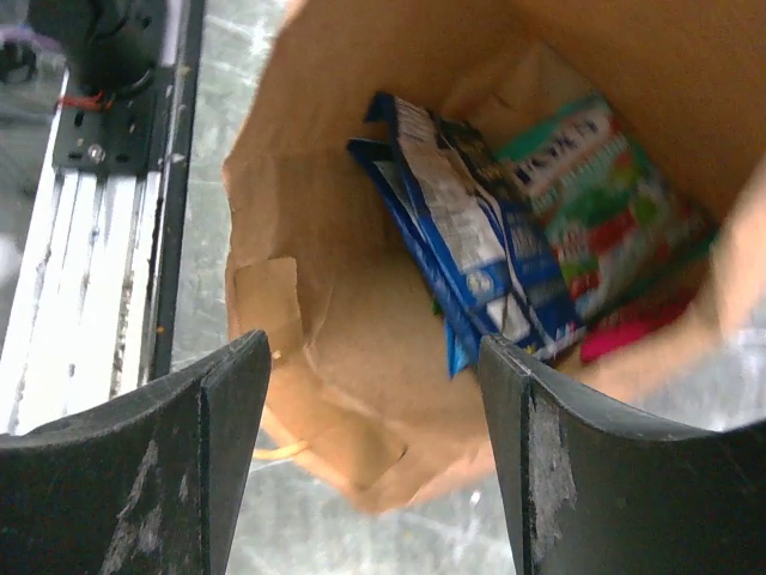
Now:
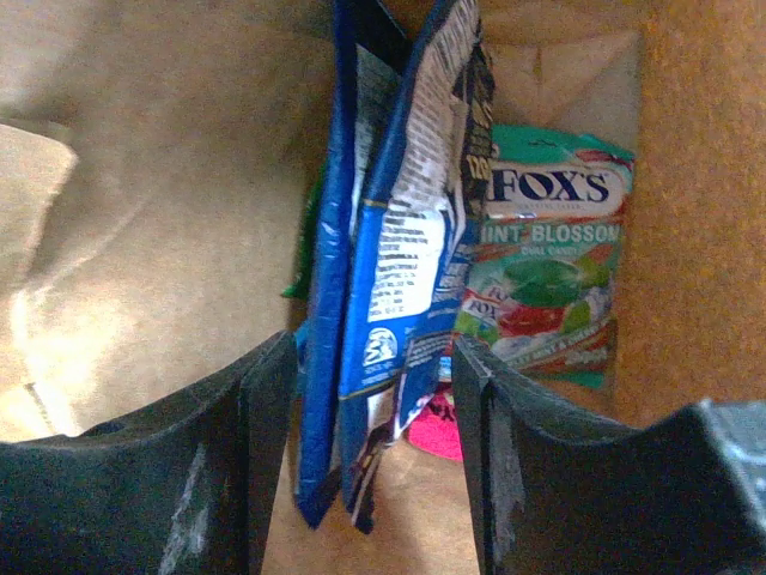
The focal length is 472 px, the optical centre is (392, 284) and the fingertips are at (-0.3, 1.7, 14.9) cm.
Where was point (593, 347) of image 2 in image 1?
[683, 219]
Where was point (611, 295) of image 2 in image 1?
[661, 178]
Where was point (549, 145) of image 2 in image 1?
[541, 131]
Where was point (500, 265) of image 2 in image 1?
[560, 216]
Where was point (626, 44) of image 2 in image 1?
[538, 49]
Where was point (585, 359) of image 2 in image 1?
[685, 232]
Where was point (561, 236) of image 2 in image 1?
[585, 171]
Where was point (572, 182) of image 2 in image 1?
[567, 138]
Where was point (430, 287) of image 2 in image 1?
[497, 243]
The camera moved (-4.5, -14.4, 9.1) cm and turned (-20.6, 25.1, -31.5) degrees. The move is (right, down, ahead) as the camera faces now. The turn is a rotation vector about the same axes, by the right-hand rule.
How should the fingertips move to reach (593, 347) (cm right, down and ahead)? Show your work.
In image 1: (683, 219)
Lens distortion: small
Corrected for the turn = (683, 219) rotated by (20.6, -25.1, 31.5) degrees = (497, 162)
Parallax in y = 162 - 347 = -185 px
Pixels from centre = 162 - 284 = -122 px
Depth = (focal length * move down - pixels from centre * move ahead) / parallax = (472 * (-14.4) - (-122) * 9.1) / (-185) = (-6796.8 - (-1110.2)) / (-185) = -5686.6 / (-185) = 30.7 cm
Right of the camera = (x - centre x) * depth / focal length = (593 - 392) * 30.7 / 472 = 13.1 cm
Down from the camera = (y - centre y) * depth / focal length = (347 - 284) * 30.7 / 472 = 4.1 cm
From the fingertips = (right, down, depth) - fingertips = (13.1, 4.1, 30.7) - (-0.3, 1.7, 14.9) = (13.4, 2.4, 15.8) cm
Between the fingers? no
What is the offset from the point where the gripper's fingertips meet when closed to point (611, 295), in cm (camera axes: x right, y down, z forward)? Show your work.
In image 1: (661, 178)
Lens distortion: small
Corrected for the turn = (661, 178) rotated by (20.6, -25.1, 31.5) degrees = (507, 119)
Parallax in y = 119 - 295 = -176 px
Pixels from centre = 119 - 284 = -165 px
Depth = (focal length * move down - pixels from centre * move ahead) / parallax = (472 * (-14.4) - (-165) * 9.1) / (-176) = (-6796.8 - (-1501.5)) / (-176) = -5295.3 / (-176) = 30.1 cm
Right of the camera = (x - centre x) * depth / focal length = (611 - 392) * 30.1 / 472 = 14.0 cm
Down from the camera = (y - centre y) * depth / focal length = (295 - 284) * 30.1 / 472 = 0.7 cm
From the fingertips = (right, down, depth) - fingertips = (14.0, 0.7, 30.1) - (-0.3, 1.7, 14.9) = (14.3, -1.0, 15.2) cm
Between the fingers? no
